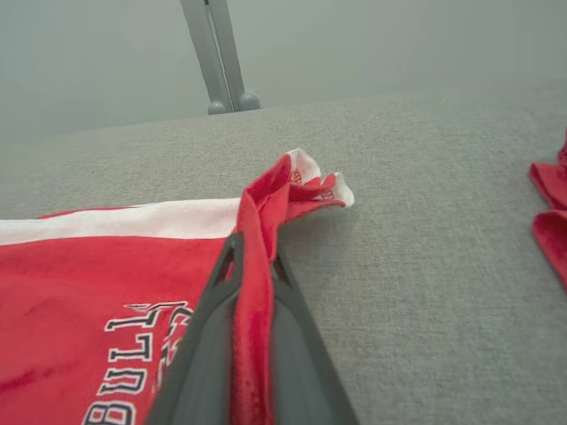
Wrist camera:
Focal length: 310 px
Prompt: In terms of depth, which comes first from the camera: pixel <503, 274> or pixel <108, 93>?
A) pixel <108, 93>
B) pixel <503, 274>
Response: B

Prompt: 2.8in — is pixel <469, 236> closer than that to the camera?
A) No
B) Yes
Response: A

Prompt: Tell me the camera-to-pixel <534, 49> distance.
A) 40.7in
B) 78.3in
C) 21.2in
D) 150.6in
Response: C

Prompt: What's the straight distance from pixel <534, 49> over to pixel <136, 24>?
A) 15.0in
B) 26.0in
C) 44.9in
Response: B

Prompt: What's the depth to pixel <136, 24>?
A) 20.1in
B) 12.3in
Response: A

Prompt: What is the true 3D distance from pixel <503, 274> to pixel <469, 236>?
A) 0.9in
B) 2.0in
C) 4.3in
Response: A

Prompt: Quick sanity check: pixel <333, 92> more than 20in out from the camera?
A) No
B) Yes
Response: B

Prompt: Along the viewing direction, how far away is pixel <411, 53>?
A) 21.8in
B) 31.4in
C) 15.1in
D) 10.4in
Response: A

